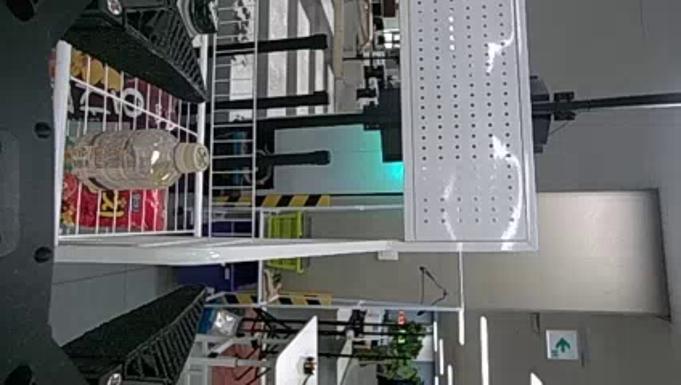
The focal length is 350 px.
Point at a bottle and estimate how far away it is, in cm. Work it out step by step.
Pixel: (140, 159)
Opposite edges: (73, 162), (208, 157)
Size in pixels = √((208 - 73)² + (162 - 157)²) = 135 px
True size ≈ 13.2 cm
Depth = focal length · true size / size in pixels = 350 · 13.2 / 135 = 34.2 cm
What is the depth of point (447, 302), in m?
1.960
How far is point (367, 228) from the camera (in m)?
2.099
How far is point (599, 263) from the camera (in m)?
1.863
